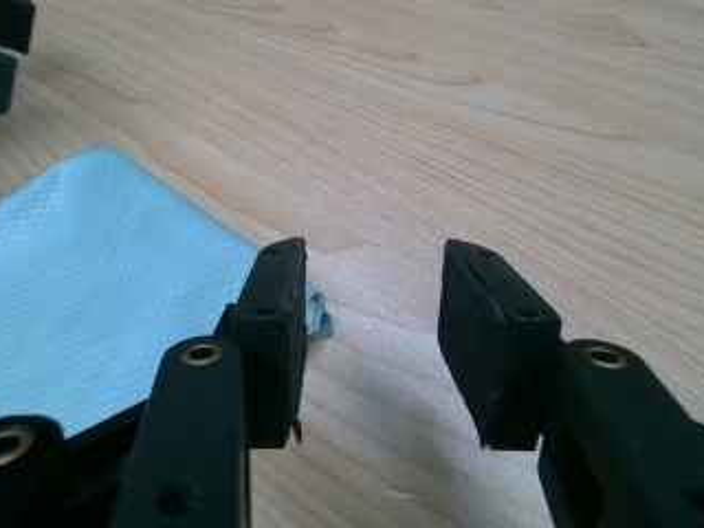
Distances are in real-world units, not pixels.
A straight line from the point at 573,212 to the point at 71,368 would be 165 mm long.
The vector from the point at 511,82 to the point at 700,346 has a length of 125 mm.
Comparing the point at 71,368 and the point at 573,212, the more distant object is the point at 573,212.
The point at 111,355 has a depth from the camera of 140 mm.
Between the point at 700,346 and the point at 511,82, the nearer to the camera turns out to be the point at 700,346.
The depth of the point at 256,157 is 187 mm.
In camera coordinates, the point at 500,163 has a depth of 176 mm.
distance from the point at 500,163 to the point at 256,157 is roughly 92 mm
